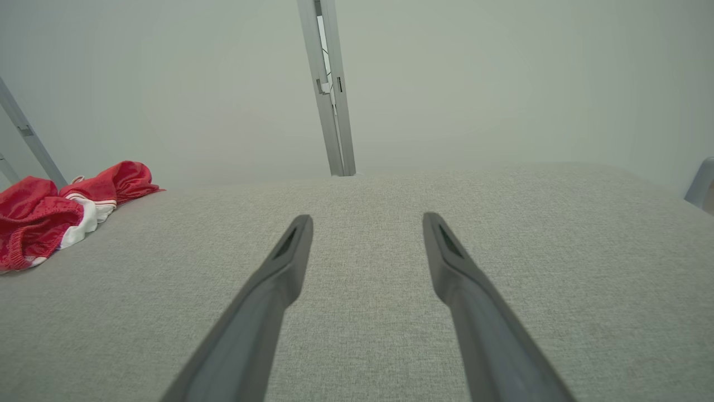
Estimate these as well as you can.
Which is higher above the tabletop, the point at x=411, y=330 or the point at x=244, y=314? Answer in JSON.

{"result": "point at x=244, y=314"}

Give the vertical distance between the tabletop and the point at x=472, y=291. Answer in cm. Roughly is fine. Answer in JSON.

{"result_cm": 14}

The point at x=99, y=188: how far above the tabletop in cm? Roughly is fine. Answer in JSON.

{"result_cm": 3}

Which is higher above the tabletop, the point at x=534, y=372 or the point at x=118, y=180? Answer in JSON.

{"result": "point at x=534, y=372"}

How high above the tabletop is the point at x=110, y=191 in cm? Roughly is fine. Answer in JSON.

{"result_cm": 2}

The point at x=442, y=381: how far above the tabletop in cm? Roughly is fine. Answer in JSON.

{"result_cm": 0}

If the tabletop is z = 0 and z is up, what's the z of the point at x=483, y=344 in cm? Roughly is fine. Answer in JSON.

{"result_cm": 14}

